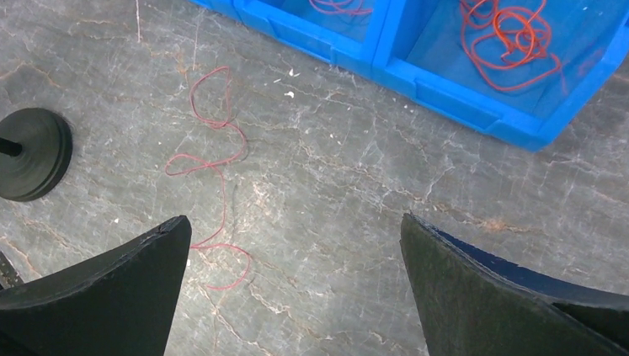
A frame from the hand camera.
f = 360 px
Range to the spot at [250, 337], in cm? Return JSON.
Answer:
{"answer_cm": 33.8}
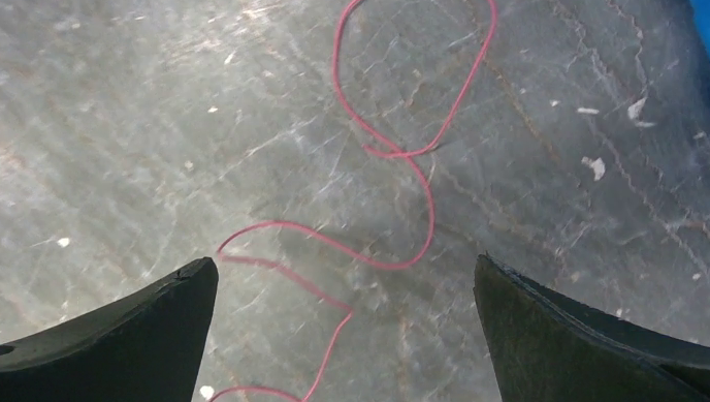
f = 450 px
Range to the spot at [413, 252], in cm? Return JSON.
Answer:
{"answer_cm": 19.1}
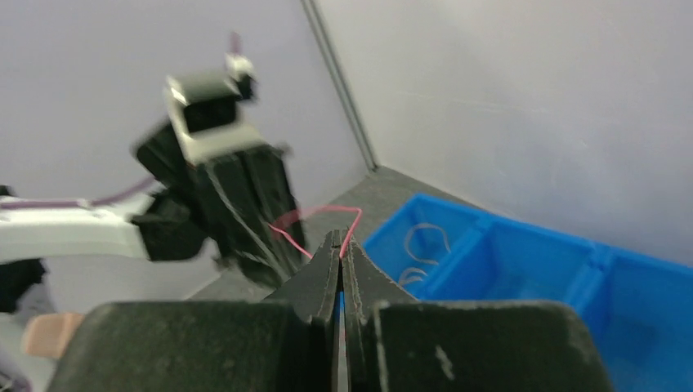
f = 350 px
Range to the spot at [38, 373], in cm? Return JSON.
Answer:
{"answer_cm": 47.9}
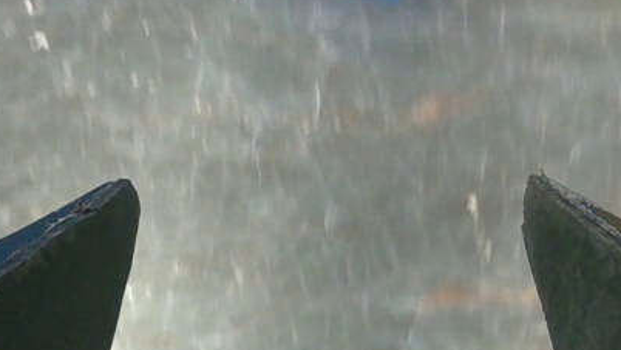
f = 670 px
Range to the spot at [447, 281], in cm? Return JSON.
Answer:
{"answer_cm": 35.2}
